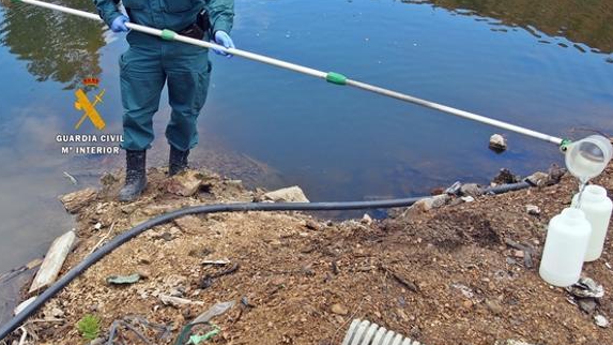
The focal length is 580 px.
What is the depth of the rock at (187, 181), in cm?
511.3
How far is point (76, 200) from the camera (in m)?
5.305
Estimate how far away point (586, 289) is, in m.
3.148
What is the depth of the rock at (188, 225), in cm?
436.7
